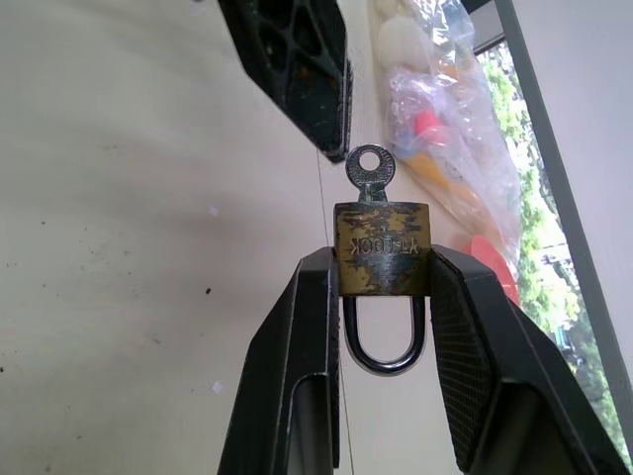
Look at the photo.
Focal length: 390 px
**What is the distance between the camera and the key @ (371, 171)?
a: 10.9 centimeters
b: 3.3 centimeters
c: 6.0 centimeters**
a

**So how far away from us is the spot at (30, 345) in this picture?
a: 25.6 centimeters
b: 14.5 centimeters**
b

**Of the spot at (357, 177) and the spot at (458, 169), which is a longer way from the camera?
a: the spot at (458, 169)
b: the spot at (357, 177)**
a

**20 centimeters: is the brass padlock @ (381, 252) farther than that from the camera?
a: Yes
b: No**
b

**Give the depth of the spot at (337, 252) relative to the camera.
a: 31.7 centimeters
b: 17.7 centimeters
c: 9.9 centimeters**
c

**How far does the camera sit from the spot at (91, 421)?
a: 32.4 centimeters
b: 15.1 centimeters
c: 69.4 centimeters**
b

